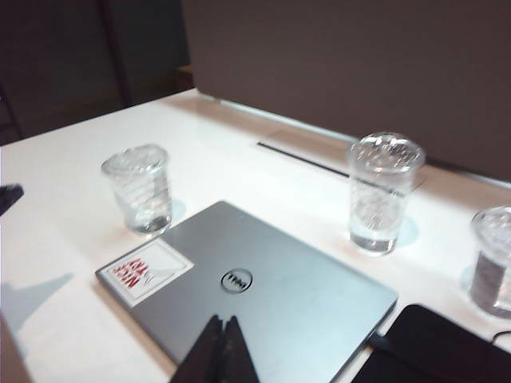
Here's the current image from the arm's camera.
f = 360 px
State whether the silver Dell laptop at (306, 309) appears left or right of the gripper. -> right
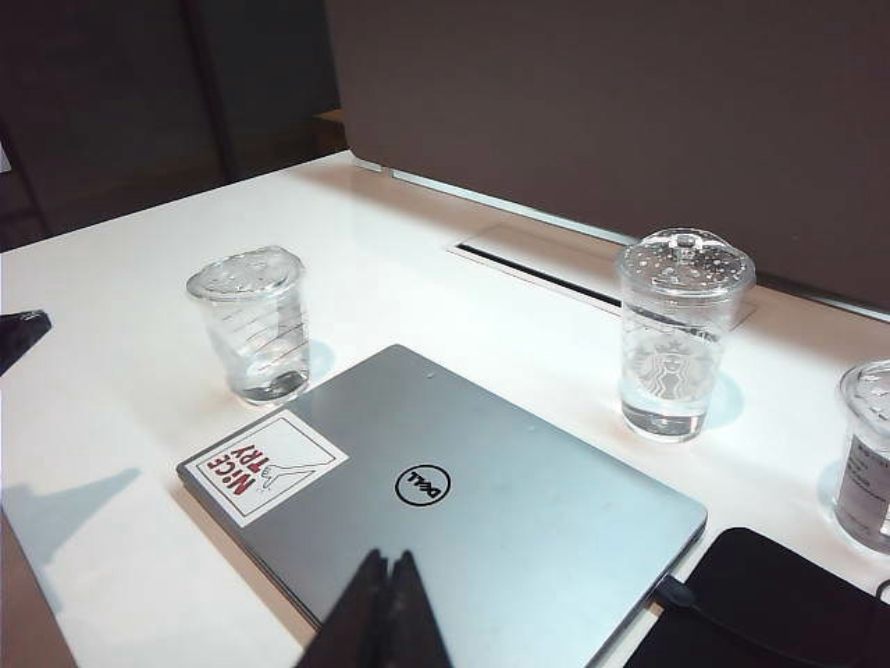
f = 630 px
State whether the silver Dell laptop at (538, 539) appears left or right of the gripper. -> right
